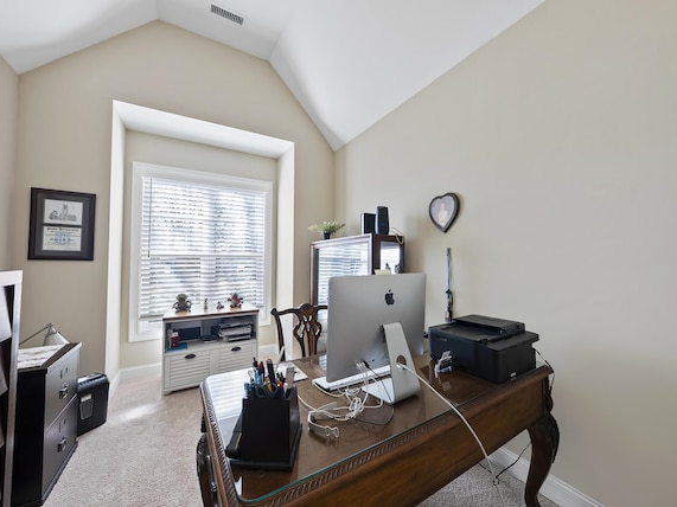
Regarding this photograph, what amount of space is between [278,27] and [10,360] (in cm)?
322

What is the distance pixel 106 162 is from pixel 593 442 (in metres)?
3.87

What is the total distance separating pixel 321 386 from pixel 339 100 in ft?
9.19

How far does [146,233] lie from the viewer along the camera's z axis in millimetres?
2973

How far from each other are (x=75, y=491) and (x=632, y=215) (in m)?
3.20

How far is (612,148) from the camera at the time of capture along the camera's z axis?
1380 millimetres

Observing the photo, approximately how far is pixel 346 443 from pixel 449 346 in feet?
2.53

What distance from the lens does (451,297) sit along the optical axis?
2046 mm

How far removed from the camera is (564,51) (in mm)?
1537

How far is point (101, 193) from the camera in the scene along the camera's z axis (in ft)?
7.58

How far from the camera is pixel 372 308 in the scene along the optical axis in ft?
3.45

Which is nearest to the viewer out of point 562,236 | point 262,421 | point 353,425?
point 262,421

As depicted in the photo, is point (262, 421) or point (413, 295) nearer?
point (262, 421)

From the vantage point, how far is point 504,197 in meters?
1.77

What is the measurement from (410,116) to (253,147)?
6.30 feet

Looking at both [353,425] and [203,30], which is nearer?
[353,425]

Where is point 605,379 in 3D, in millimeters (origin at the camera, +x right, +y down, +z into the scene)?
(1298, 617, 1401)

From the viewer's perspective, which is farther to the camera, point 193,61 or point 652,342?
point 193,61

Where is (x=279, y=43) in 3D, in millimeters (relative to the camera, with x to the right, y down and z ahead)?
(-629, -2208, 2857)

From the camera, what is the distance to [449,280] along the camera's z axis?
2077 mm

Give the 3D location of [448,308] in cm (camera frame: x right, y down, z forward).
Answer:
(80, 40, 205)

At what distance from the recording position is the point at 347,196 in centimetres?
326

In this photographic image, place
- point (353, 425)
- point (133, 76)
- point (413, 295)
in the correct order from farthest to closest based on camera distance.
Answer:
point (133, 76) > point (413, 295) > point (353, 425)
